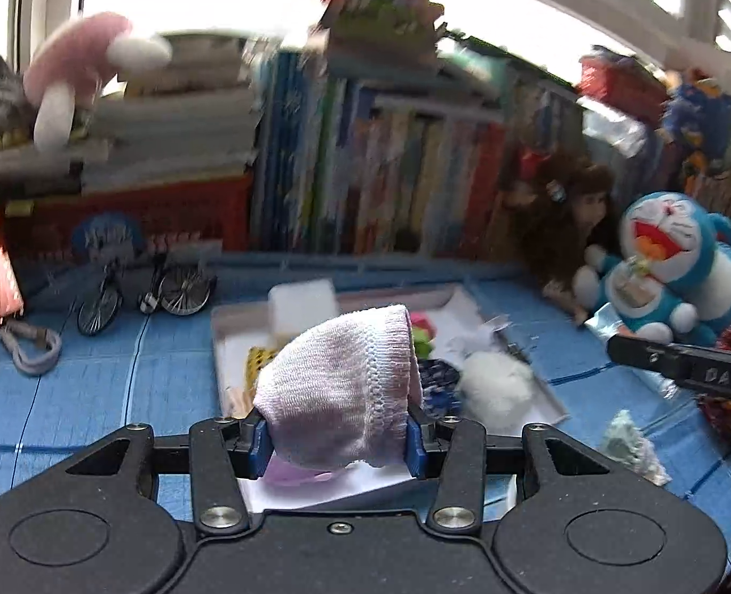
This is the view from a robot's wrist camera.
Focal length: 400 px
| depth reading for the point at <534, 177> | 570 mm |
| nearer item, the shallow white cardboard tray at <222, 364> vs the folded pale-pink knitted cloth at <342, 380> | the folded pale-pink knitted cloth |
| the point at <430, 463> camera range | 98 mm |
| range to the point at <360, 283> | 528 mm |
